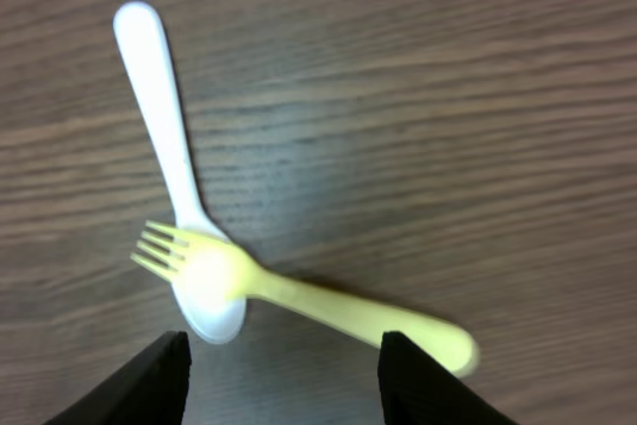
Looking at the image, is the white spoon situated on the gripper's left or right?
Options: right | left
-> left
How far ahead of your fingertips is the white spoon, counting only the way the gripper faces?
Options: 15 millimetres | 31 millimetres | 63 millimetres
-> 63 millimetres
